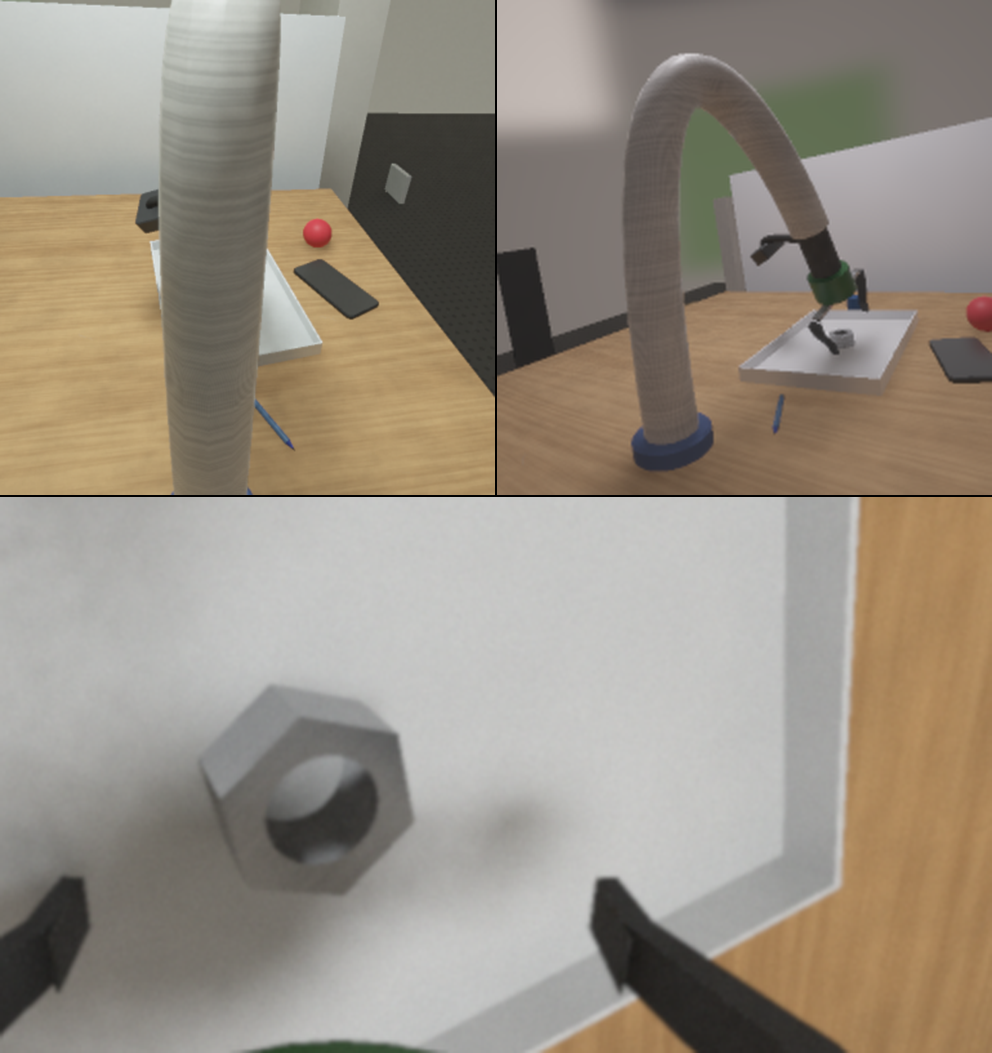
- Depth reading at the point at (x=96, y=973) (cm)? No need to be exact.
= 18
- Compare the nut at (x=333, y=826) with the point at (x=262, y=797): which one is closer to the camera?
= point at (x=262, y=797)
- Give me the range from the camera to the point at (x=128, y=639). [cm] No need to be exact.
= 15
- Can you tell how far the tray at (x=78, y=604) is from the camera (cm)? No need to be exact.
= 14
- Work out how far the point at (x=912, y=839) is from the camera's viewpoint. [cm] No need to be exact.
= 33
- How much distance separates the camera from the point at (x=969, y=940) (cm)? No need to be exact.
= 38
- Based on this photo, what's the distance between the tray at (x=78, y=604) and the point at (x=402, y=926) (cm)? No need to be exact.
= 12
